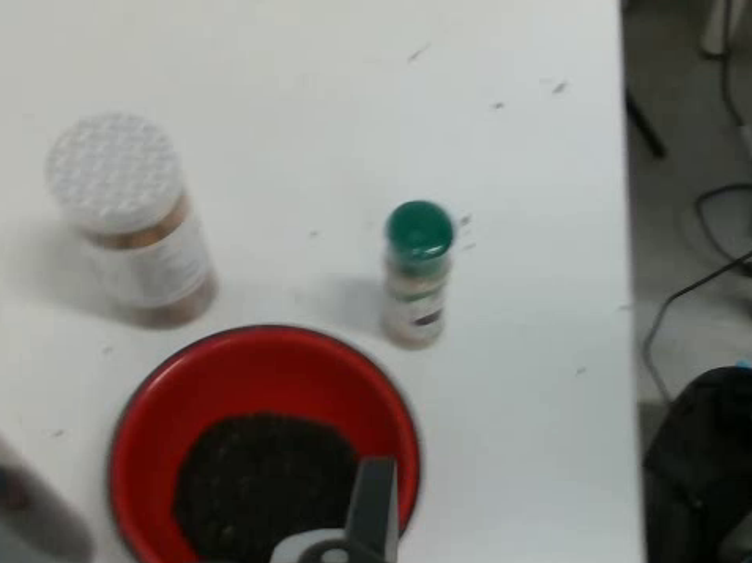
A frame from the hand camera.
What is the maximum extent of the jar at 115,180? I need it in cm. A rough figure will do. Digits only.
13

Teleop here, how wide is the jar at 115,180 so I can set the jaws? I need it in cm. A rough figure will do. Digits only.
6

